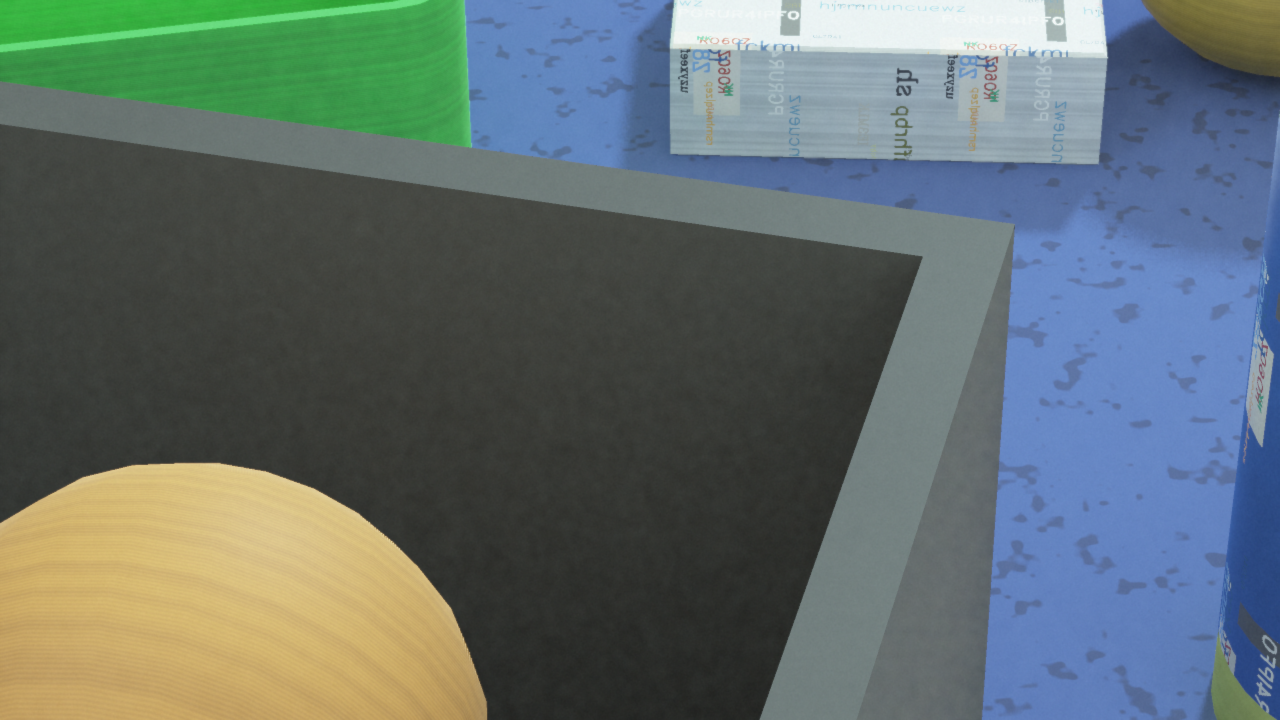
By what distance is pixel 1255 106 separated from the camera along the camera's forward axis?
0.767m

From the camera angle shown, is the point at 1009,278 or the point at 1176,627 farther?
the point at 1176,627

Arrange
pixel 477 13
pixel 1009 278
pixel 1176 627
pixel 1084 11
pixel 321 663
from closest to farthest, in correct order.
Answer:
pixel 321 663, pixel 1009 278, pixel 1176 627, pixel 1084 11, pixel 477 13

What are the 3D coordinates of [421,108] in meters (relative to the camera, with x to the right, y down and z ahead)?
(-0.044, -0.051, 0.697)

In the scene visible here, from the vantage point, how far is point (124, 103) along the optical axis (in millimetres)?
549

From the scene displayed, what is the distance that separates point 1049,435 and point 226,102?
176 millimetres

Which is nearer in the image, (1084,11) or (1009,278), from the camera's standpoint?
(1009,278)

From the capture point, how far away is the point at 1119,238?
726 mm

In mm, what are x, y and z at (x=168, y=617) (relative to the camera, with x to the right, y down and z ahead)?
(-61, 33, 443)

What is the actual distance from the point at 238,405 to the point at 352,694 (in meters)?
0.128

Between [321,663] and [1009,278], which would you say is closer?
[321,663]

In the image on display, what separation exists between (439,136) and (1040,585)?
6.27 inches

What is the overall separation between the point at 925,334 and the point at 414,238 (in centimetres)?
8.7

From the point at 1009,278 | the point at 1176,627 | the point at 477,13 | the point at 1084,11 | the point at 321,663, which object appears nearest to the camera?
the point at 321,663

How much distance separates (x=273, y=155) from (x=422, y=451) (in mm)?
57

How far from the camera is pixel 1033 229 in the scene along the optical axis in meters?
0.729

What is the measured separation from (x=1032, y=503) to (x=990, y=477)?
0.120m

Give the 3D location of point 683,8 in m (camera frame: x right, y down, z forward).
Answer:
(0.009, -0.076, 0.748)

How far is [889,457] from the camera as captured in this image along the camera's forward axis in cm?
47.4

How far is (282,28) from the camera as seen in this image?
679 mm

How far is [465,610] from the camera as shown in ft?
1.904

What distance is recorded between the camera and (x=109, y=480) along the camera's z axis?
1.531ft

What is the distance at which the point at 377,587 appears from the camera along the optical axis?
1.506 feet
